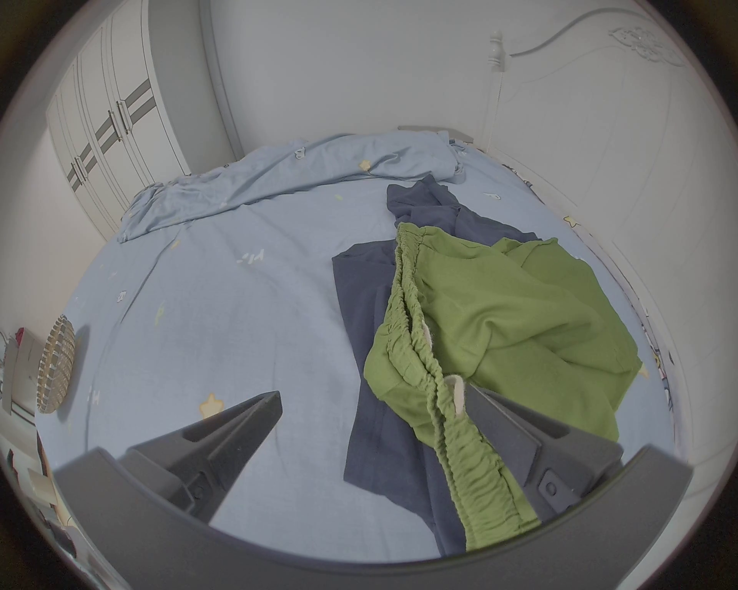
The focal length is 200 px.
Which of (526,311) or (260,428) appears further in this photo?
(526,311)

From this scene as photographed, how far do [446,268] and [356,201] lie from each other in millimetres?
278

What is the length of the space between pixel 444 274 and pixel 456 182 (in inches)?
15.80

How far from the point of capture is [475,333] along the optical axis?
143 millimetres

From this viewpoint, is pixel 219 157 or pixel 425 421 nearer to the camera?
pixel 425 421

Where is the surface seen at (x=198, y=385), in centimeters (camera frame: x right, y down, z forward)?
(-20.2, 10.7, 17.9)

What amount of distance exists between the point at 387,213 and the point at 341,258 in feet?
0.511

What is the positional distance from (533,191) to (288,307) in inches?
27.44

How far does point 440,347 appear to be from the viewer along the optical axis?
0.500 feet

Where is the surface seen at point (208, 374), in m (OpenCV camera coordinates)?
(-0.191, 0.095, 0.188)

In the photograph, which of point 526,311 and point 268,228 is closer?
point 526,311

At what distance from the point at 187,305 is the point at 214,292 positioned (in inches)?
2.19

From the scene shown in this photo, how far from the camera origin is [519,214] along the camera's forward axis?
364 mm

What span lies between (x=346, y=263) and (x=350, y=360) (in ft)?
0.433

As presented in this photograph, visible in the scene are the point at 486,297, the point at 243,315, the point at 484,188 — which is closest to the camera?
the point at 486,297

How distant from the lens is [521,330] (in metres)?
0.131

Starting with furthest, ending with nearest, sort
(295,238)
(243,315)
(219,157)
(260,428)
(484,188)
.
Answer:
(219,157)
(484,188)
(295,238)
(243,315)
(260,428)

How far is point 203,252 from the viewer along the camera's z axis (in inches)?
13.01

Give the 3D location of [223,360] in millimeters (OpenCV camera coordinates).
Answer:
(-174, 78, 199)

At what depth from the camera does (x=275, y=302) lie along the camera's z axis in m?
0.248

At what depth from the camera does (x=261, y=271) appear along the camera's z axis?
11.20 inches

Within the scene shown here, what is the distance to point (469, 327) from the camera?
0.145m

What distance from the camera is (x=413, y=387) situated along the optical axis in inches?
4.90
